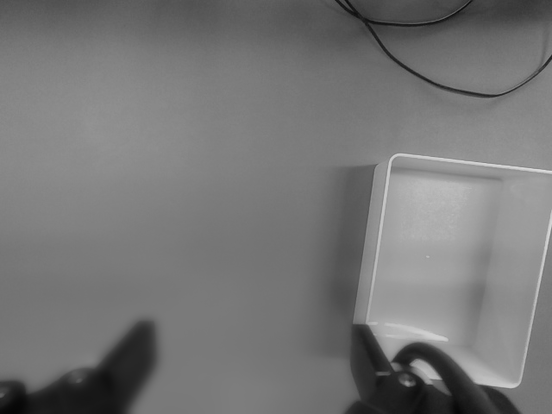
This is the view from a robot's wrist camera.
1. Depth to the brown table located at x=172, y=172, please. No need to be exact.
Approx. 0.56 m.
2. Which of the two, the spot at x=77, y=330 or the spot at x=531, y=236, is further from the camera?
The spot at x=77, y=330.
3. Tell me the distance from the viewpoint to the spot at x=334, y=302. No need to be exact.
Approx. 0.58 m.
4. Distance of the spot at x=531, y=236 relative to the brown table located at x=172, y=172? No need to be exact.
Approx. 0.57 m.
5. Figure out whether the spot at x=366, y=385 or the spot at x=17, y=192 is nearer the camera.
The spot at x=366, y=385.
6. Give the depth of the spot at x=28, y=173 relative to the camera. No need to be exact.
Approx. 0.56 m.
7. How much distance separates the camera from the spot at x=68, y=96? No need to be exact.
Approx. 0.55 m.
